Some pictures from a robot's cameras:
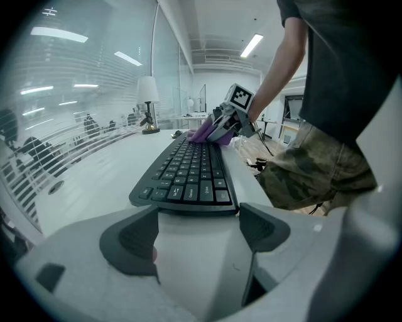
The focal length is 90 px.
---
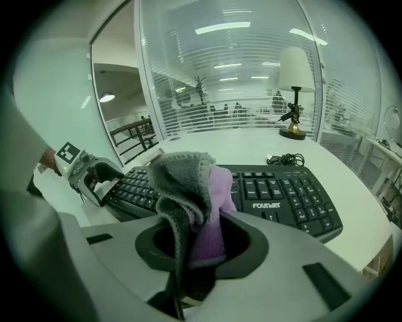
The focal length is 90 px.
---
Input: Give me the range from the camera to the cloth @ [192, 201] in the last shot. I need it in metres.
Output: I'd say 0.071 metres.
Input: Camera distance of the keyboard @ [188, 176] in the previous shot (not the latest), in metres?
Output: It's roughly 0.147 metres from the lens.
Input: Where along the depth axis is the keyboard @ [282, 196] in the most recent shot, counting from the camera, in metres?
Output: Looks like 0.106 metres.
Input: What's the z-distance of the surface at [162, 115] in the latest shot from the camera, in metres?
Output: Looks like 0.601 metres.
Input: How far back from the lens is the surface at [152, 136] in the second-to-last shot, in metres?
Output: I'd estimate 0.518 metres.
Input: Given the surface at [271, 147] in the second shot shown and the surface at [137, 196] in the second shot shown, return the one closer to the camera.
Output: The surface at [137, 196] in the second shot shown, I think.
